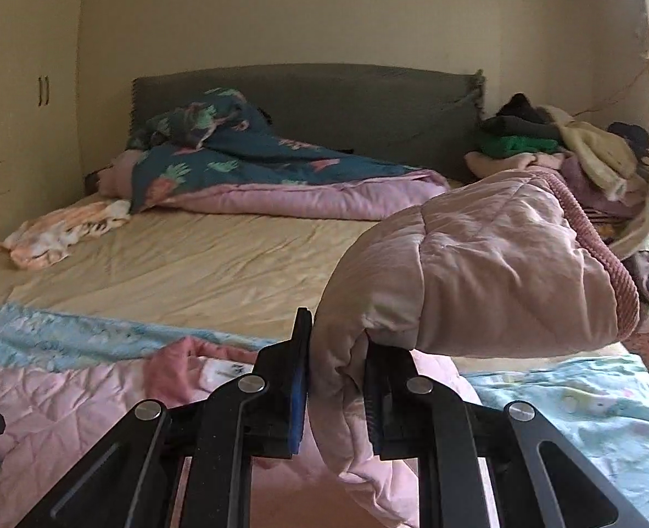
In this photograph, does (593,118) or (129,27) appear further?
(129,27)

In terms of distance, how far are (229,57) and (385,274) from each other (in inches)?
86.01

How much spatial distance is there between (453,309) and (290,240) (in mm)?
871

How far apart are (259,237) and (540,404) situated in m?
0.81

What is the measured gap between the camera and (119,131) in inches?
78.25

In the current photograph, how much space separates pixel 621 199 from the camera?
1.03m

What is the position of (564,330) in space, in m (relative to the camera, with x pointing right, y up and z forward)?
(0.073, -0.022, 0.083)

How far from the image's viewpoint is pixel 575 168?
3.750ft

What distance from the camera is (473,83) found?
1.58 m

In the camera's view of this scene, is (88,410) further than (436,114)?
No

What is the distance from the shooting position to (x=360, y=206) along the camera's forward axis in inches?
42.73

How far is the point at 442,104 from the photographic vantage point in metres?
1.60

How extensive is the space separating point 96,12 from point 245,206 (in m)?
2.33

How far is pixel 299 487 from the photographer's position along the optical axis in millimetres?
293

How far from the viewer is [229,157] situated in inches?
48.59

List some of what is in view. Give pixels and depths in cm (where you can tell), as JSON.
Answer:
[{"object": "rumpled quilt", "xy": [281, 182], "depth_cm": 113.1}, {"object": "sleeve", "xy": [474, 271], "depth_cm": 9.2}, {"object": "cuff", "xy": [595, 254]}]

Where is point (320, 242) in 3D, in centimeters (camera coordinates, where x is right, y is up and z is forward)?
(-1.1, 6.1, 93.8)

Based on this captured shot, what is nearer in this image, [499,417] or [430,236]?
[499,417]
